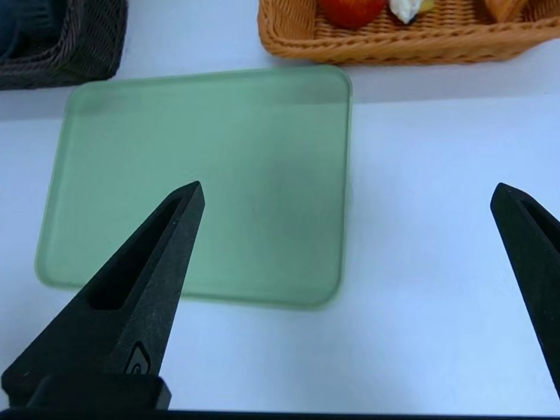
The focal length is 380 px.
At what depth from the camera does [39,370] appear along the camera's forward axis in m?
0.064

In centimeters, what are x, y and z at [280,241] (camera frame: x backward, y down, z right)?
(-40.6, 3.3, 0.2)

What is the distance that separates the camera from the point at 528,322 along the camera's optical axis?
0.318m

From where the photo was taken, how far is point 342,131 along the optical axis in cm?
41.1

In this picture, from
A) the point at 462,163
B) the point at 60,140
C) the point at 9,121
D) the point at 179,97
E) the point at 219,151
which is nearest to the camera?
the point at 462,163

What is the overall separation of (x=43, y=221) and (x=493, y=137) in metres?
0.537

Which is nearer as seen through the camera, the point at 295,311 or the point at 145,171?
the point at 295,311

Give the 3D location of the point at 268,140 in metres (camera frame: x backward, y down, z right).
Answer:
(-0.436, -0.080, -0.013)

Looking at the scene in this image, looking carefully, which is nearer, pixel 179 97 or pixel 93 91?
pixel 179 97

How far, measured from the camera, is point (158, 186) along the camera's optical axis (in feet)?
1.537

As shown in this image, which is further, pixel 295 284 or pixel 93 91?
pixel 93 91

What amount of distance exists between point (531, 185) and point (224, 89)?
0.355 meters

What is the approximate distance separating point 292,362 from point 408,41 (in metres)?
0.319

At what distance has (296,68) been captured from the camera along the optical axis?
1.443ft

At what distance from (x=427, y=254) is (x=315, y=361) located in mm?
152

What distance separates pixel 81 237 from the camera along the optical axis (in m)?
0.487

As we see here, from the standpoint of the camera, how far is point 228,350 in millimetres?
399

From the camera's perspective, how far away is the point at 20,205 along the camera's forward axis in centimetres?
53.1

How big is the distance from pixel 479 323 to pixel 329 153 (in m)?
0.225

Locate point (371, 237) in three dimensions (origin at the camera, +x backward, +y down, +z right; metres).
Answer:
(-0.379, 0.028, 0.093)

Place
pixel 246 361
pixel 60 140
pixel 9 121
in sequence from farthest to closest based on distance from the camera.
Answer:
pixel 9 121
pixel 60 140
pixel 246 361

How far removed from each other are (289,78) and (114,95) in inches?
9.49

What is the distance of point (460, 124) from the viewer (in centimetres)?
37.5
